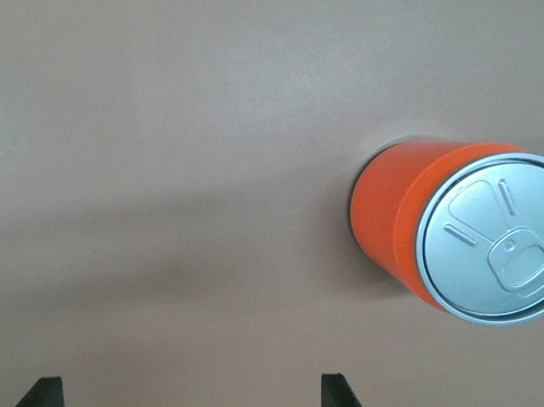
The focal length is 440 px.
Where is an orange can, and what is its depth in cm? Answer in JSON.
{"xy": [474, 223], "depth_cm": 39.9}
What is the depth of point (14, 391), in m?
0.674
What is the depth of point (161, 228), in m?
0.616
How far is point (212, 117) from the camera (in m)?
0.583
